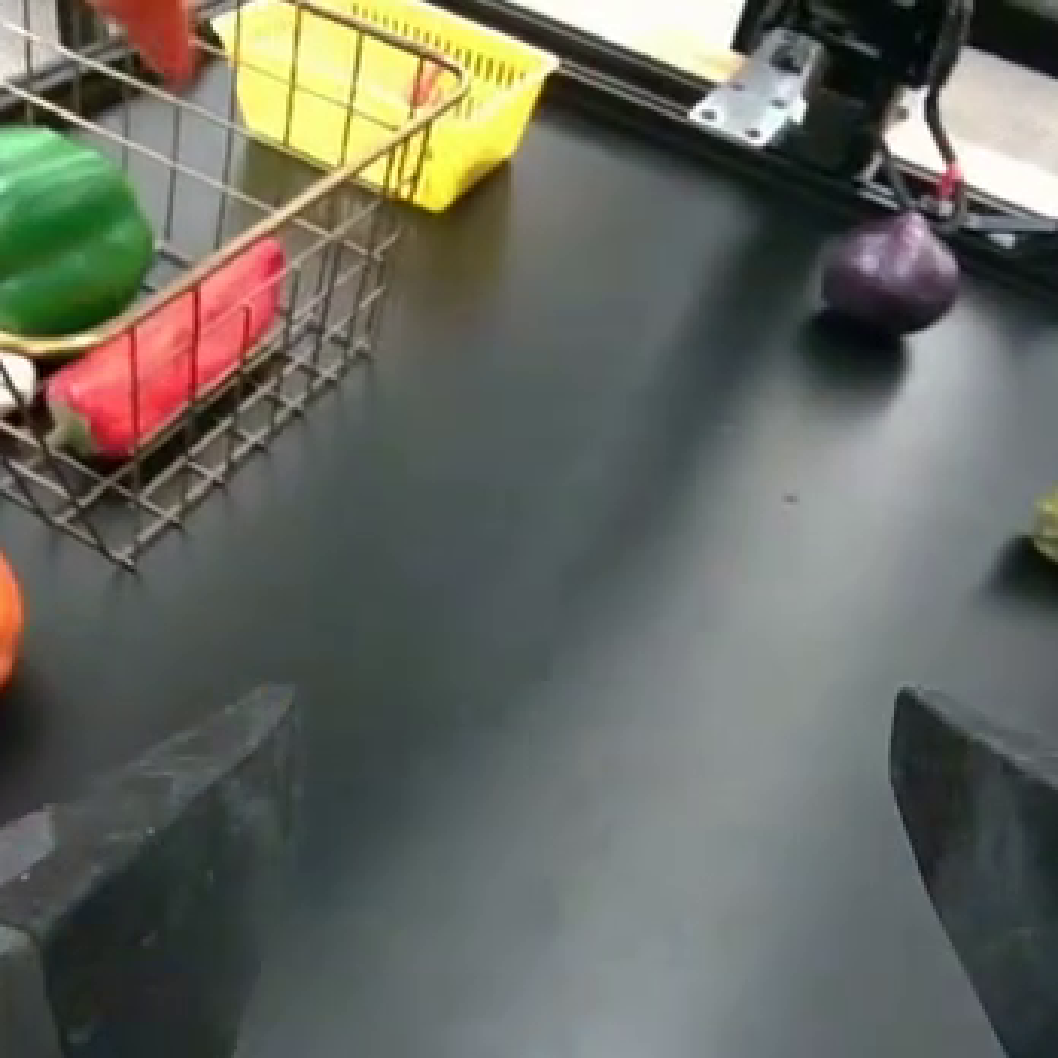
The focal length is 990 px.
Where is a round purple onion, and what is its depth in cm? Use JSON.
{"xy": [892, 262], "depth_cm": 48.4}
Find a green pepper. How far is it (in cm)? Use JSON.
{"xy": [22, 223], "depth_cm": 36.1}
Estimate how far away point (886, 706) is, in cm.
36.5
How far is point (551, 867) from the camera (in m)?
0.303
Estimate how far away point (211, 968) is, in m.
0.081
